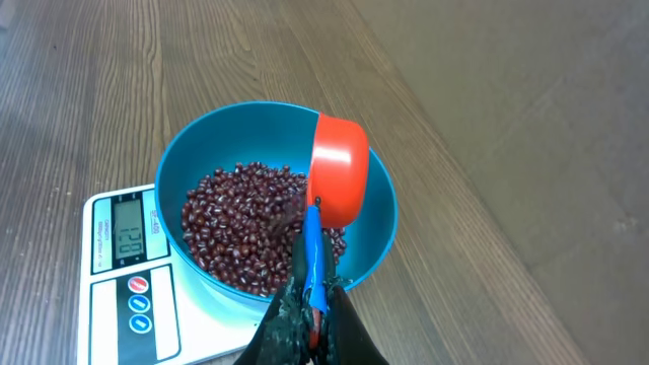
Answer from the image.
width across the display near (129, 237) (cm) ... 2
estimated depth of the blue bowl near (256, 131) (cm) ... 29
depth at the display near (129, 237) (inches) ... 10
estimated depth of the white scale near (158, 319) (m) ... 0.23
